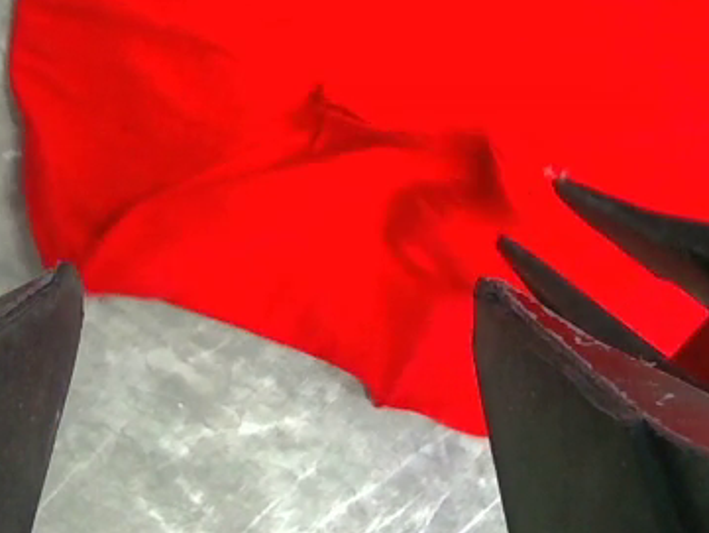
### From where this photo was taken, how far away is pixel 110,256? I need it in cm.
30.1 cm

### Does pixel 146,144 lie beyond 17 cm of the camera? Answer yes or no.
yes

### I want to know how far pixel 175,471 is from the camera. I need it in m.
0.361 m

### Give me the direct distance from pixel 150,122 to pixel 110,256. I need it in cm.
5.5 cm

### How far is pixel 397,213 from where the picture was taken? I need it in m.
0.396 m

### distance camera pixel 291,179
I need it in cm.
34.5 cm

